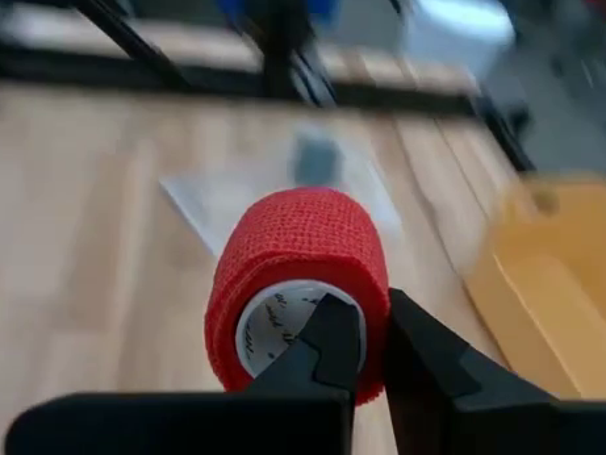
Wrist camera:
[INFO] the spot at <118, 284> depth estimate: 40 cm
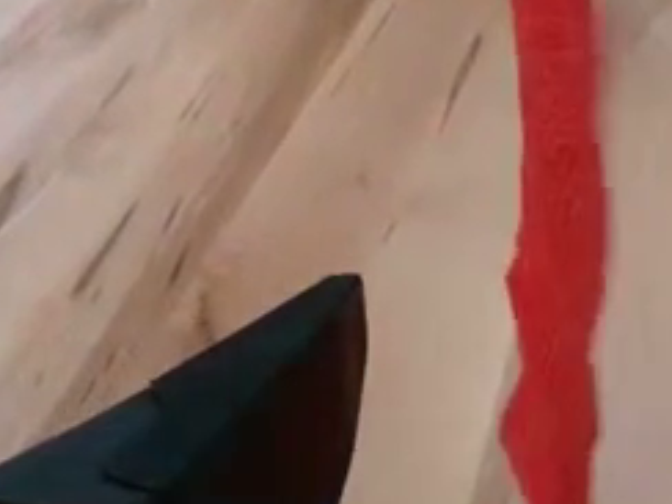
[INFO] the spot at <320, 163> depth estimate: 28 cm
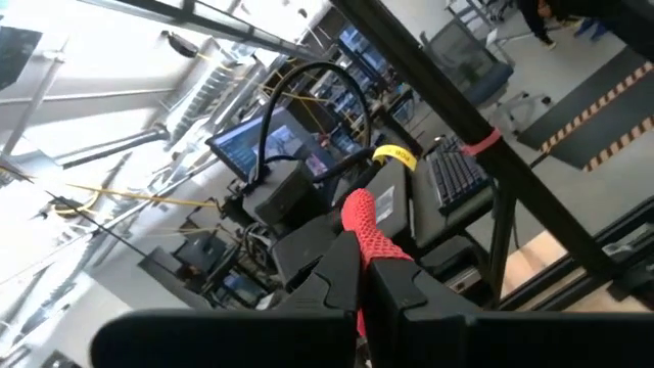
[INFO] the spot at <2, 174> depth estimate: 253 cm
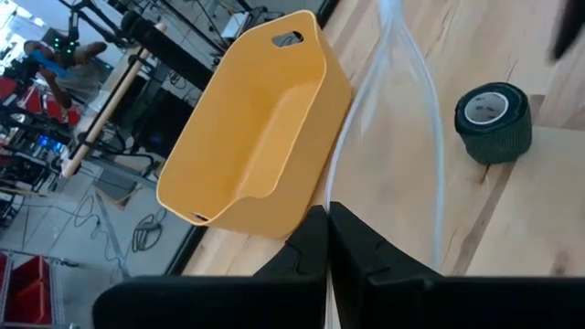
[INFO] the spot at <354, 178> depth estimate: 35 cm
